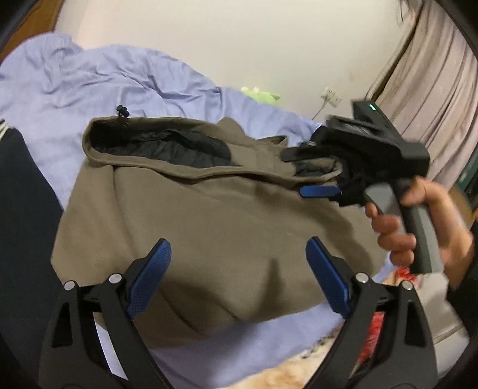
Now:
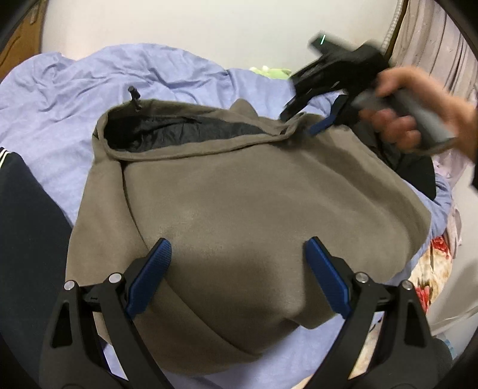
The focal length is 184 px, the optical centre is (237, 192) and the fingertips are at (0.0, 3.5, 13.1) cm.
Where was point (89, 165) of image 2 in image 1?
[83, 157]
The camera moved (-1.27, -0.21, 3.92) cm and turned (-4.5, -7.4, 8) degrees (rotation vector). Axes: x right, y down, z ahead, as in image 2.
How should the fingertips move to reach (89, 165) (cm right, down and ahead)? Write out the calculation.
In image 1: (83, 157)
Lens distortion: too large to triangulate
Depth ≈ 18.2 cm
Right of the camera ≈ -19.5 cm
Down from the camera ≈ -3.6 cm
From the fingertips = (right, down, depth) - fingertips = (-19.5, -3.6, 18.2) - (0.0, 3.5, 13.1) = (-19.5, -7.1, 5.1) cm
Is that point where the fingertips would close? no
